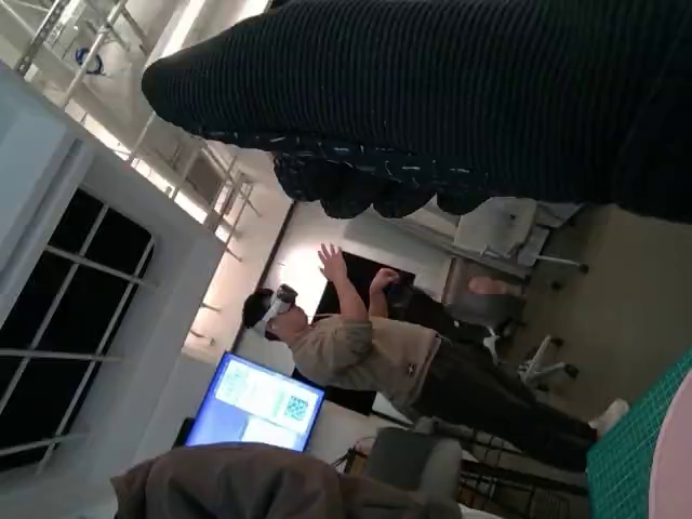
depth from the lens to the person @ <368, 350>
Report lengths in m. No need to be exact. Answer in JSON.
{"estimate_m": 1.40}
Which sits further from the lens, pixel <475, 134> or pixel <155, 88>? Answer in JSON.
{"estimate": "pixel <155, 88>"}
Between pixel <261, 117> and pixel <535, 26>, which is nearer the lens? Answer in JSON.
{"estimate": "pixel <535, 26>"}
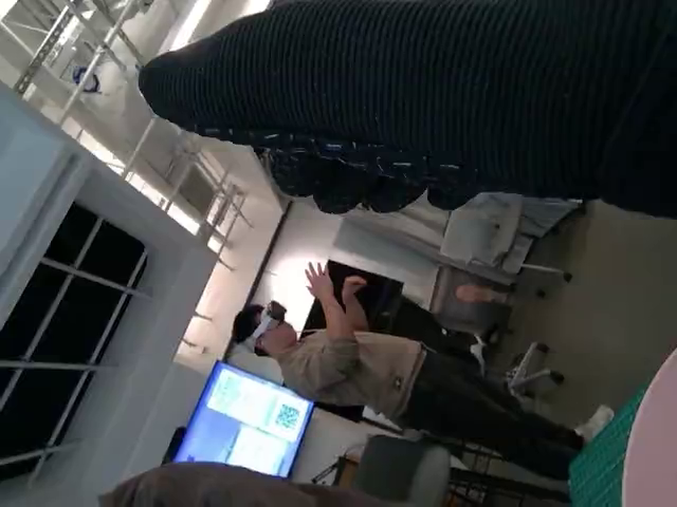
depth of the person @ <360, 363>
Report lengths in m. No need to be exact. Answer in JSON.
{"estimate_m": 1.43}
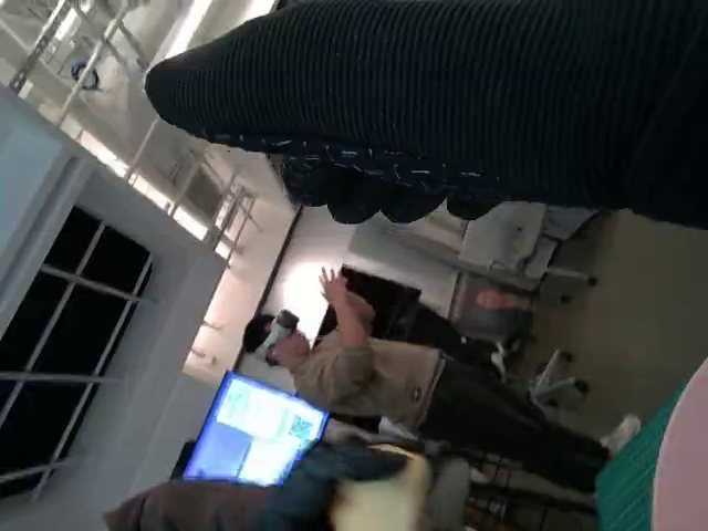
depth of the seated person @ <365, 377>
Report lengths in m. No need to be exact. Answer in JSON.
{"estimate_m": 1.34}
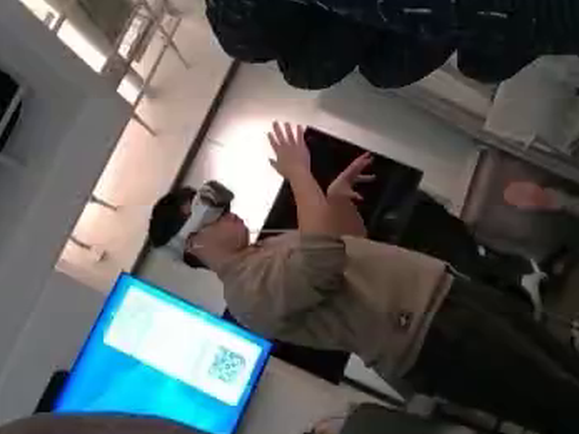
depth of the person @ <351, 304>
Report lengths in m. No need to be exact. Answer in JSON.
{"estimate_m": 1.38}
